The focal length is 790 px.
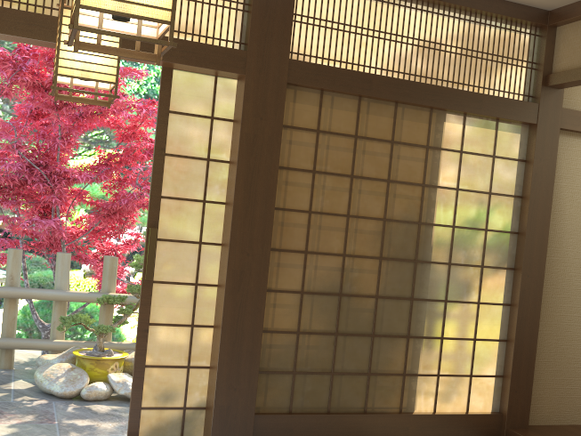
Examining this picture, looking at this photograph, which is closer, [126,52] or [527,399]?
[126,52]

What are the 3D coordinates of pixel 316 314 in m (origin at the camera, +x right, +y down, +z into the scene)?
(0.16, 0.60, 4.91)

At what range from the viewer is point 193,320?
4774mm

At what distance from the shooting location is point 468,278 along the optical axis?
17.2ft

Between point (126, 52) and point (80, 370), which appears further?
point (80, 370)

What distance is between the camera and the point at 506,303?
5.34 meters

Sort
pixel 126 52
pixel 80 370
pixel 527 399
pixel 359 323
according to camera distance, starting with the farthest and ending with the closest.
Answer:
1. pixel 80 370
2. pixel 527 399
3. pixel 359 323
4. pixel 126 52

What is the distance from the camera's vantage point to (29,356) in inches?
314

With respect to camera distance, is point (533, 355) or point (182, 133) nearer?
point (182, 133)

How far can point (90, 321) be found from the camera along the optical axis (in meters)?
6.58

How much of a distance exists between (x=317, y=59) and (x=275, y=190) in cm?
86

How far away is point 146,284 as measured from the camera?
467 cm

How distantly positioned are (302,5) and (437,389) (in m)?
2.62

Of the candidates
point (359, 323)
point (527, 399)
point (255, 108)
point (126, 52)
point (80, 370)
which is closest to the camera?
point (126, 52)

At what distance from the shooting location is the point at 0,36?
14.0 feet

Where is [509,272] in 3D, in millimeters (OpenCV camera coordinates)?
(1509, 377, 5344)

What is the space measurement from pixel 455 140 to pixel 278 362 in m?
1.85

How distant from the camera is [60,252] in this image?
7108 mm

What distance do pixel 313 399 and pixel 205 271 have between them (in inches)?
41.6

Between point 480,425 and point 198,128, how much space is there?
2717mm

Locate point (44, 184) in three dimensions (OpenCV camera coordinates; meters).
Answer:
(-2.18, -0.29, 7.20)

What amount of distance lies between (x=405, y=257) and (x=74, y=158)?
6.58 metres

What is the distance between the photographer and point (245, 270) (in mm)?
4658
